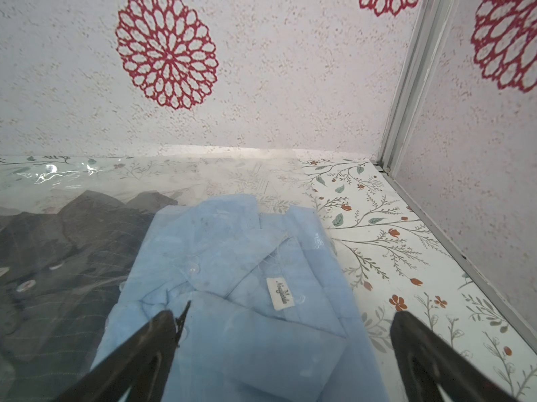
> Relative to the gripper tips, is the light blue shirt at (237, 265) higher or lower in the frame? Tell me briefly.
The light blue shirt at (237, 265) is higher in the frame.
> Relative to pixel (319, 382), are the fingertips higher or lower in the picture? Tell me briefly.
In the picture, the fingertips appear higher than pixel (319, 382).
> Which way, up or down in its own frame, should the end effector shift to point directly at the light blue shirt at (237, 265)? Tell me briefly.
You'd move down.
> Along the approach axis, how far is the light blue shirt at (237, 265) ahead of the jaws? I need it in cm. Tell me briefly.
10.8 cm ahead.
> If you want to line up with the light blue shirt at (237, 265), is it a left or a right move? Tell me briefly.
Left, I think.
